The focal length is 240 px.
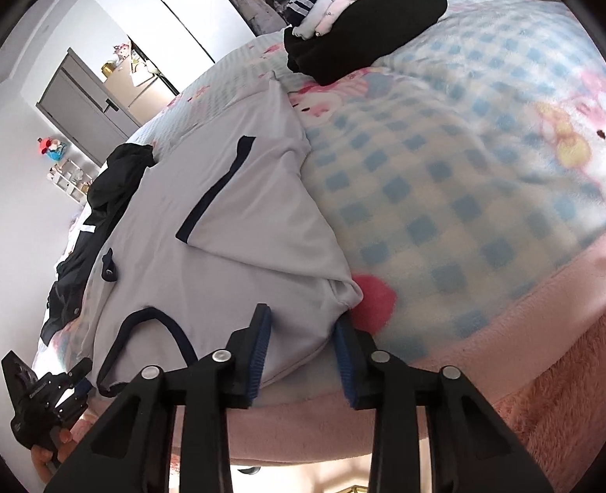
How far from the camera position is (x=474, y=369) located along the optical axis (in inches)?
2.86

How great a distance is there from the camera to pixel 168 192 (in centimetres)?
27.9

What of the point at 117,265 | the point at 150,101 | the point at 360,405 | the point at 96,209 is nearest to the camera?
the point at 360,405

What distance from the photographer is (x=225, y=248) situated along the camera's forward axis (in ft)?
0.515

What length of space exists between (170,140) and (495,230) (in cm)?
69.6

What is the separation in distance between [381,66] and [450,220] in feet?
0.909

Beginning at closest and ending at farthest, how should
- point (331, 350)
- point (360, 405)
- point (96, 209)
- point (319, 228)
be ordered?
point (360, 405), point (331, 350), point (319, 228), point (96, 209)

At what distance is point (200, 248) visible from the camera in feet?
0.555

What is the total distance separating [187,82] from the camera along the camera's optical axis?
1.489 metres

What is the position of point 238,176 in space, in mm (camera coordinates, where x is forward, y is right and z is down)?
(184, -52, -57)

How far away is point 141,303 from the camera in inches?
7.16

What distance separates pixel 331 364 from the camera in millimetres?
107

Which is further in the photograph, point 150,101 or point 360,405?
point 150,101

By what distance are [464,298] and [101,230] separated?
61.3cm

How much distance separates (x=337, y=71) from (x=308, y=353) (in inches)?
13.81

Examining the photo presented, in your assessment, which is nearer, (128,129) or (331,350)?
(331,350)

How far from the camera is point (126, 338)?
17.8 centimetres

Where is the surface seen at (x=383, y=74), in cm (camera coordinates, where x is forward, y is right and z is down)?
(22.5, 9.9, -20.8)

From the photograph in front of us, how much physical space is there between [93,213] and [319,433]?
2.152 ft

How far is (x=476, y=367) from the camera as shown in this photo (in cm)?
7.3

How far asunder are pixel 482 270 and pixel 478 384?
0.052 meters

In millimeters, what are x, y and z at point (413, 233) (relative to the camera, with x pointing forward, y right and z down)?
(114, 57, -7)

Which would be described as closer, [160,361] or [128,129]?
[160,361]
